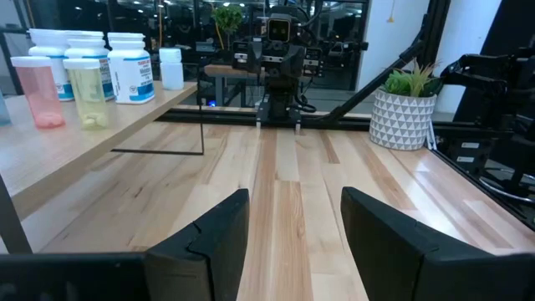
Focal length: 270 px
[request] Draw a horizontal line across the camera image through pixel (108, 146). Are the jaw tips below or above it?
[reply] below
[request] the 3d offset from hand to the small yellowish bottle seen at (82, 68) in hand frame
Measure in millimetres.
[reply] left 170 millimetres, up 46 millimetres and forward 141 millimetres
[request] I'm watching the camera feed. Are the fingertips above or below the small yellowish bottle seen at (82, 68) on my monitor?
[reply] below
